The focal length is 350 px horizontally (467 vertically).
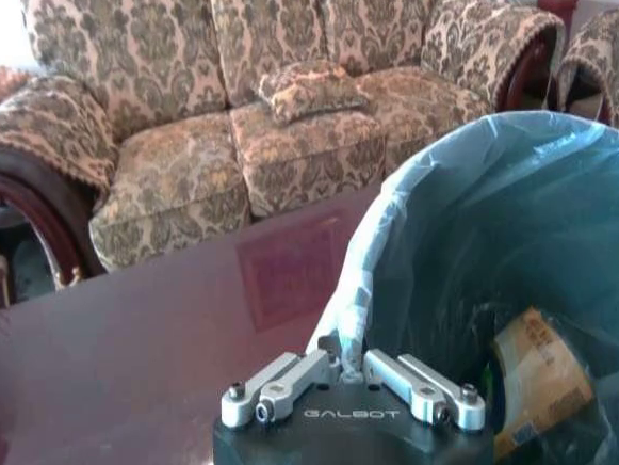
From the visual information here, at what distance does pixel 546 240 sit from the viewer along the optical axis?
25.6 centimetres

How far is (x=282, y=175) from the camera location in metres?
1.269

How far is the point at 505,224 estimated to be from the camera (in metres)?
0.259

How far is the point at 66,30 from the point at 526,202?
1800 mm

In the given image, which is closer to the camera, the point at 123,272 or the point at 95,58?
the point at 123,272

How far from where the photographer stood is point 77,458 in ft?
1.796

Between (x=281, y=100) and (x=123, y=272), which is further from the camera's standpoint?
(x=281, y=100)

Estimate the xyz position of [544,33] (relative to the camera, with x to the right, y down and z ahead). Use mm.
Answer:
(991, -627, 1395)

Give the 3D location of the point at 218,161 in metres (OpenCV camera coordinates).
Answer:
(-0.338, -0.200, 1.309)

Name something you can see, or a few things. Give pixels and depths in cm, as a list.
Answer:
- tan-orange bottle (537, 380): 25.2 cm

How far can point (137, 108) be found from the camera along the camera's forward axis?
5.248ft

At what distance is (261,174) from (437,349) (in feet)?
3.406

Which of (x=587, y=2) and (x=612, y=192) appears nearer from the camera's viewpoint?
(x=612, y=192)

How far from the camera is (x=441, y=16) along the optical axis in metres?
1.785

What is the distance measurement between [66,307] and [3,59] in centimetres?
150.2

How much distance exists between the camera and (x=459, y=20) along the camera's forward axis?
167.9 centimetres

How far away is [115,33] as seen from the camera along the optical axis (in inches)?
59.59

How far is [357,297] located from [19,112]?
1.447m
